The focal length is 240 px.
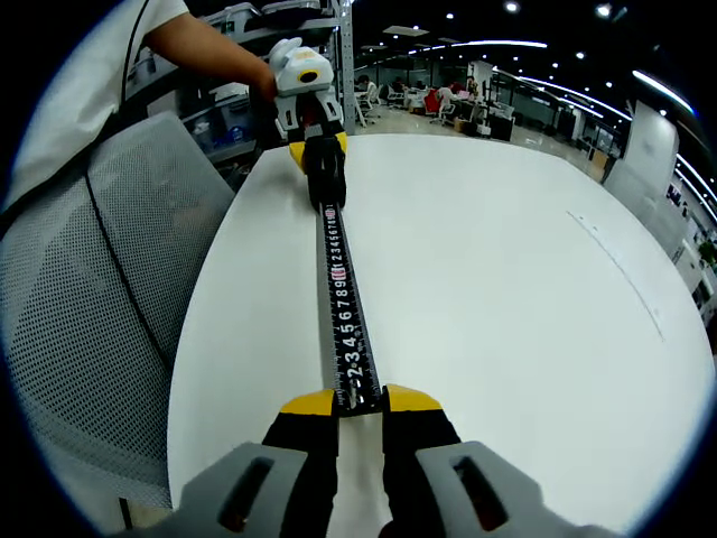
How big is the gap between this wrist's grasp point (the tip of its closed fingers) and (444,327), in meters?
0.076

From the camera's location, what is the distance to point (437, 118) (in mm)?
3925

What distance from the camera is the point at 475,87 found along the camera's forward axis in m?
3.317

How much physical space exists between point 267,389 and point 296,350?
3.6cm

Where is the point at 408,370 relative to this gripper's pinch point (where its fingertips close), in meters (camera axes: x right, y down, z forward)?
(0.026, 0.000, 0.022)

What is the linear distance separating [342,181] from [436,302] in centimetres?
17.5

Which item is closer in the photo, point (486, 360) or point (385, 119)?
point (486, 360)

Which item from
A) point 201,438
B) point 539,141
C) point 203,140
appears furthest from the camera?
point 539,141

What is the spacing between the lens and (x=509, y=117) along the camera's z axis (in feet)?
10.938

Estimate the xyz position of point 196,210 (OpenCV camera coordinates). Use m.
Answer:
(-0.228, -0.092, 0.257)

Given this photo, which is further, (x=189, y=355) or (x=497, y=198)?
(x=497, y=198)

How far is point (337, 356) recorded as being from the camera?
139mm

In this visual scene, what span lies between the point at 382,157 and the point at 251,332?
40.5cm

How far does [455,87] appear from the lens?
11.539ft

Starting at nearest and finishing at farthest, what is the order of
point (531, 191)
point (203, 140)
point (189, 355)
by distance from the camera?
point (189, 355) → point (531, 191) → point (203, 140)

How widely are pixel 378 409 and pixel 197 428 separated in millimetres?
130

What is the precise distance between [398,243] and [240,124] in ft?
4.225

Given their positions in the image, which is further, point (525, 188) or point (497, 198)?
point (525, 188)

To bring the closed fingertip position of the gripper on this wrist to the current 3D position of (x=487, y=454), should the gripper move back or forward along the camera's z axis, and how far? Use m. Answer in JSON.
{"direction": "back", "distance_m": 0.079}

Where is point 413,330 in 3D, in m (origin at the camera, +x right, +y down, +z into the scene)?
(0.038, 0.039, 0.169)

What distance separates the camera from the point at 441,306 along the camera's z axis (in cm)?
18.2

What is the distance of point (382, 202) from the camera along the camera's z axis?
29.7cm

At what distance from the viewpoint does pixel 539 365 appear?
0.137 metres

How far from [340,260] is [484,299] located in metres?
0.130

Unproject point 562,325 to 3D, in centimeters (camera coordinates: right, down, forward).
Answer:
(18.6, 4.5, 15.8)

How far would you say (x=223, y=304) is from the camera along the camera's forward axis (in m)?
0.187

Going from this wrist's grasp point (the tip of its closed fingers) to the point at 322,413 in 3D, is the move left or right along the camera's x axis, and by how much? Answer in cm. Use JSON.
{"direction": "left", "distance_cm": 2.0}
